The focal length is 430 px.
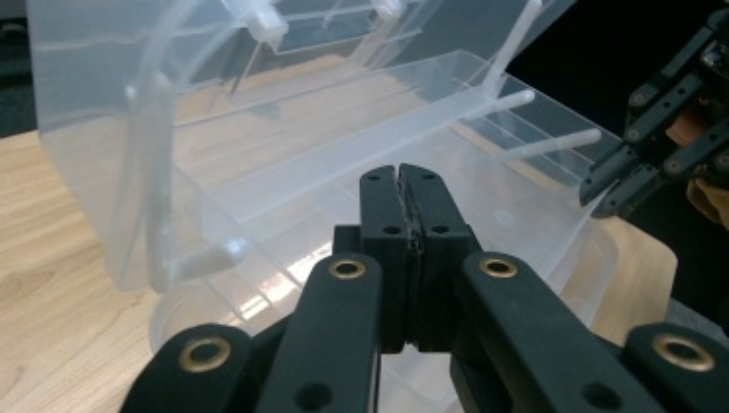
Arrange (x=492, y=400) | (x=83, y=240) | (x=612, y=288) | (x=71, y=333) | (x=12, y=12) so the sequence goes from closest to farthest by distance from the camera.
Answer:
(x=492, y=400) < (x=71, y=333) < (x=83, y=240) < (x=612, y=288) < (x=12, y=12)

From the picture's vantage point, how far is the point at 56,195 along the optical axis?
0.378 m

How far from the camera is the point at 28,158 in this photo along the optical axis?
40.3 centimetres

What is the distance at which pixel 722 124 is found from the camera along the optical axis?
9.19 inches

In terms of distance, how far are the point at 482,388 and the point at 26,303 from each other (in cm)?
35.1

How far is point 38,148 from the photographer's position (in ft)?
1.358

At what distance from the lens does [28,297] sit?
30.7cm

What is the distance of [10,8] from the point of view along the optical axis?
1358 millimetres

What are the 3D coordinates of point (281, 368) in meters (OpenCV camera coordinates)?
(-0.011, 0.021, 0.054)

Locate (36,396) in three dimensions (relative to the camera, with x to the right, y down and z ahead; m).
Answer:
(-0.204, 0.118, 0.263)

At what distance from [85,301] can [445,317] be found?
0.323 m

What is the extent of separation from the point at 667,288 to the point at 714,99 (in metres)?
0.308

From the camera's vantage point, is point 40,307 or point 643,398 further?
point 40,307

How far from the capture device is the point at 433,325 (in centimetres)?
8.7

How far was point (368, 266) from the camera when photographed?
78 mm

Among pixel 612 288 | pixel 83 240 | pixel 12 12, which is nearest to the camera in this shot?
pixel 83 240

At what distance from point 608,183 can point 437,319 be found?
0.246m

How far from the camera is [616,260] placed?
336 mm

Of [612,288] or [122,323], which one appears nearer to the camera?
[122,323]

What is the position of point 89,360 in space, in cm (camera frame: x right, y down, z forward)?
(-18.6, 10.4, 28.6)

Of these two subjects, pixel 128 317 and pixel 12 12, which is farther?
pixel 12 12

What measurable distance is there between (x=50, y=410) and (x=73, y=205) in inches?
7.20
